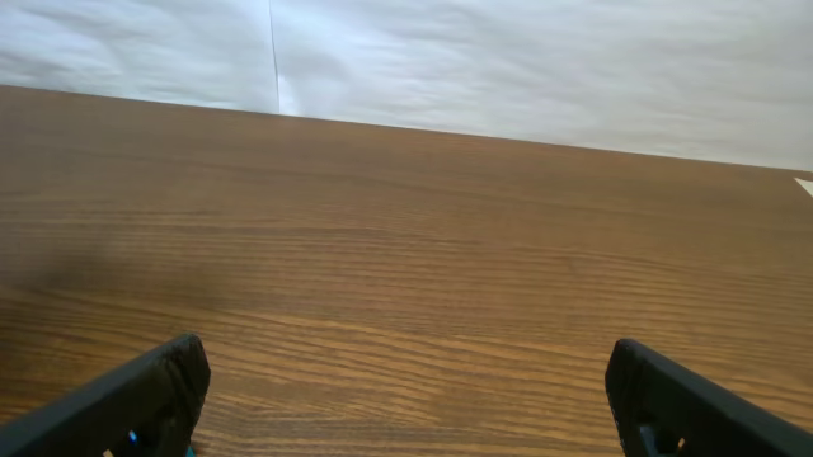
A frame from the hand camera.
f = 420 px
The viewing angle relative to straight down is 54°.
